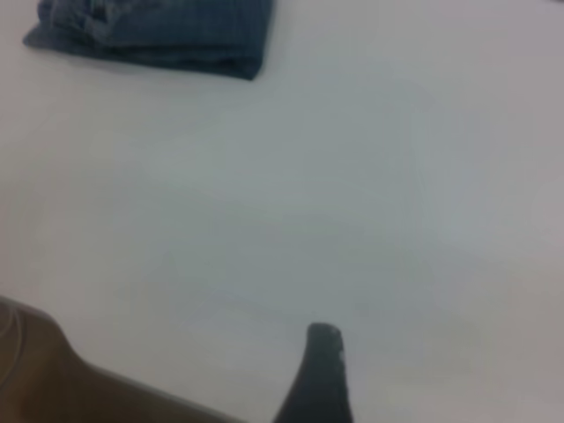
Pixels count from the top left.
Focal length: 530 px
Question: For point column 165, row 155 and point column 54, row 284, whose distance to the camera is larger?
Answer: That would be point column 165, row 155.

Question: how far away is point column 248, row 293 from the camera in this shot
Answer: It's about 43.6 centimetres away.

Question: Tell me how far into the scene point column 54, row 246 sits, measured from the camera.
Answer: Roughly 47.3 centimetres.

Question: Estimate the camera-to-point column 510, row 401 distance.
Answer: Approximately 38.7 centimetres.

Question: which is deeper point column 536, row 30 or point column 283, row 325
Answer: Point column 536, row 30 lies farther out.

